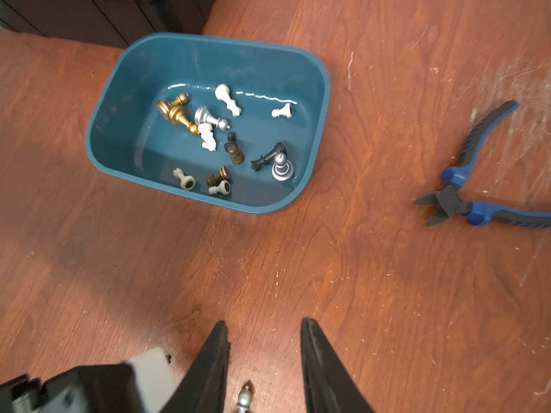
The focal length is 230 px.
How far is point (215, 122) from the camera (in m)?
0.288
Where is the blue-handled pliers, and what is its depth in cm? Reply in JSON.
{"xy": [479, 212], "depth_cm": 21.0}
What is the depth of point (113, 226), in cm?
29.3
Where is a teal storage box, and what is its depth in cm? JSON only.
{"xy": [137, 147], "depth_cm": 30.6}
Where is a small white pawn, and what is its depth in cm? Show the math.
Location: (188, 181)
Opposite edges: (173, 173), (194, 187)
Span in the image = sqrt((194 - 173)^2 + (187 - 173)^2) = 25 px
Real span ≈ 3.1 cm
Depth = focal length * real span / span in the image = 230 * 3.1 / 25 = 28.5 cm
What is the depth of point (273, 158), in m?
0.268
